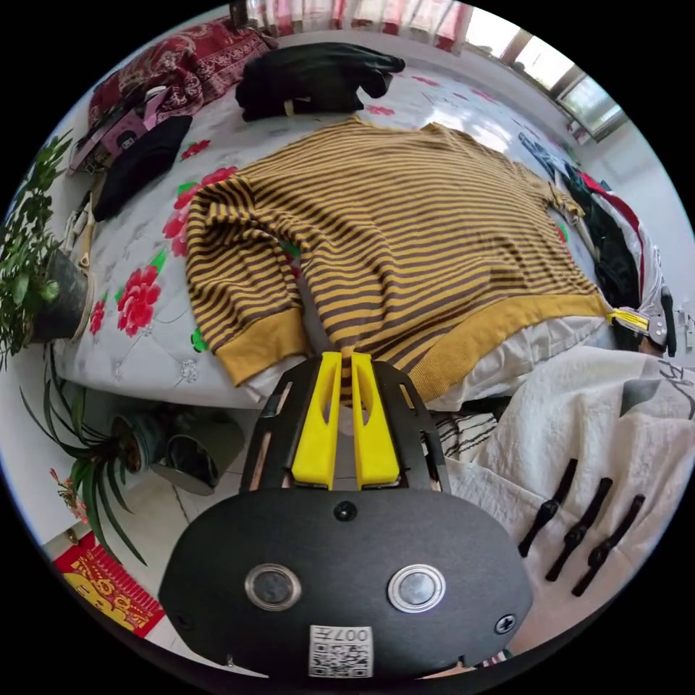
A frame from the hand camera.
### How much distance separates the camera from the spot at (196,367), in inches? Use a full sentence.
From where the picture was taken, the spot at (196,367) is about 10.8 inches away.

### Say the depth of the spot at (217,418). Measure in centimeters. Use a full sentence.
In this image, the depth of the spot at (217,418) is roughly 115.6 centimeters.

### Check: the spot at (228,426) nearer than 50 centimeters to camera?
No

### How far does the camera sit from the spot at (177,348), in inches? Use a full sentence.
From the lens, the spot at (177,348) is about 10.7 inches away.

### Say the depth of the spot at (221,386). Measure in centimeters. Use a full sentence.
The spot at (221,386) has a depth from the camera of 28.3 centimeters.

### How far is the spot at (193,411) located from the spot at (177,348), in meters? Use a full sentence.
From the spot at (193,411) to the spot at (177,348) it is 1.162 meters.

